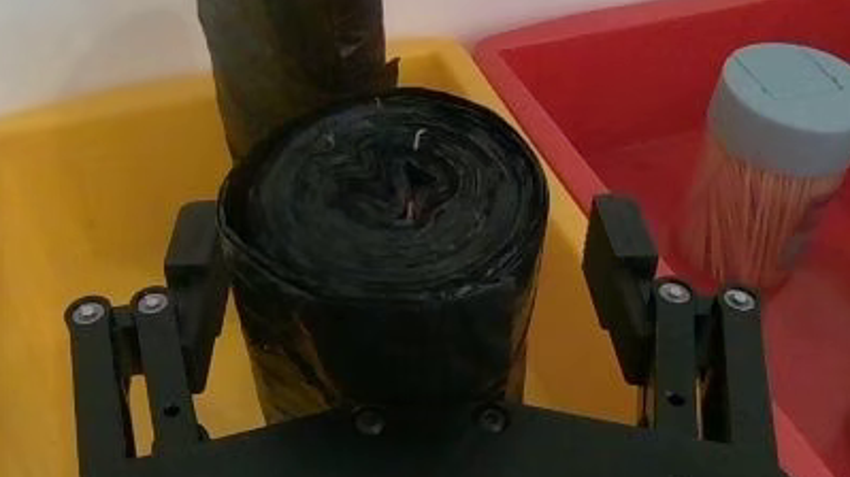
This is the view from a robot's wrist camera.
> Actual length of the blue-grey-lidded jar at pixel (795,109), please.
9.5 centimeters
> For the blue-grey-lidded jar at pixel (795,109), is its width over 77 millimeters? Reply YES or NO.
NO
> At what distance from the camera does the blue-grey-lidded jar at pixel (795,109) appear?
28.2 centimeters
